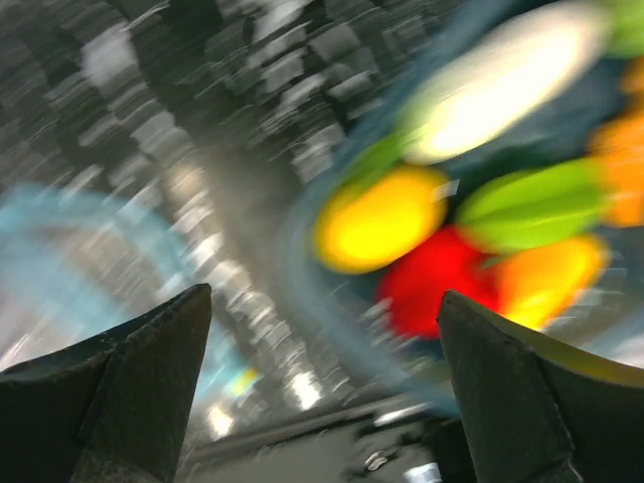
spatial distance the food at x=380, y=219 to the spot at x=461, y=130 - 8 centimeters
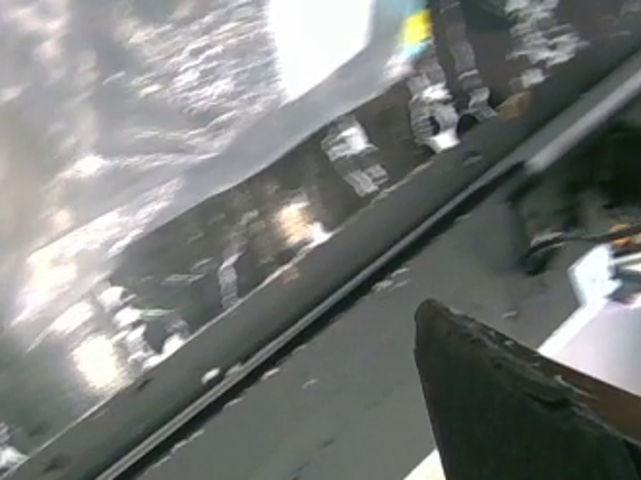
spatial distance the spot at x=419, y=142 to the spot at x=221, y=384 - 18 centimeters
